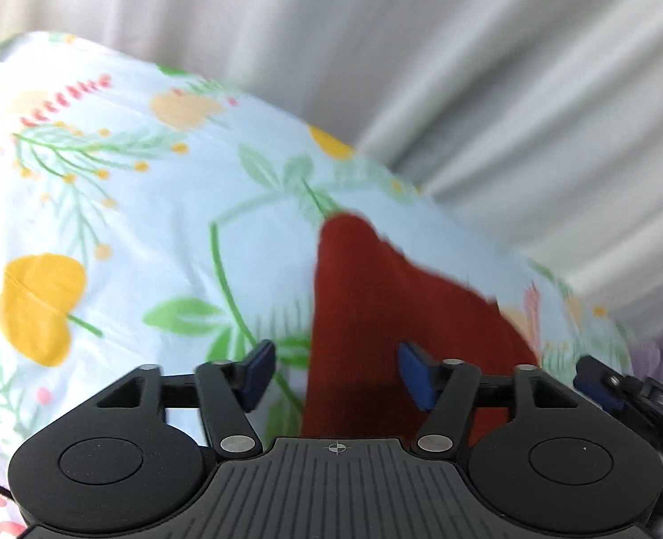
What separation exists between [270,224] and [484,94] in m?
0.29

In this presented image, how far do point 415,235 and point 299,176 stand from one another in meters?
0.13

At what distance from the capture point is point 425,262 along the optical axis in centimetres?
32.5

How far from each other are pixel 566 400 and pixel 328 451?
63mm

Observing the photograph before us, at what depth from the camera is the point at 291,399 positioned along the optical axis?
0.663 ft

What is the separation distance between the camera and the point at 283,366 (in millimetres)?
212

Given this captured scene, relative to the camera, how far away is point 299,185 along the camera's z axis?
0.30 metres

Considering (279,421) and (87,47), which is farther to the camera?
(87,47)

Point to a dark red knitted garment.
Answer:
[380, 310]

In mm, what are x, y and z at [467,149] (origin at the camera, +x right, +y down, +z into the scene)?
(177, -156, 392)

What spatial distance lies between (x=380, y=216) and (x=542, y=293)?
0.937ft

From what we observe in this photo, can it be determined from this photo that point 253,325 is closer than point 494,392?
No

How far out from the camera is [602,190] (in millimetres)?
368

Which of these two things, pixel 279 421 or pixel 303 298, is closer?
pixel 279 421

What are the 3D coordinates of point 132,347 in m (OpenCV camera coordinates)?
(-0.120, 0.047, 0.172)

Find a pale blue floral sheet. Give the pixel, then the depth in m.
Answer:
(156, 221), 0.221 m

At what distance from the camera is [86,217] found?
0.633ft

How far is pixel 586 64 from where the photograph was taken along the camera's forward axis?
244 mm

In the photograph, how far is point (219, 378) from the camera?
0.09 metres
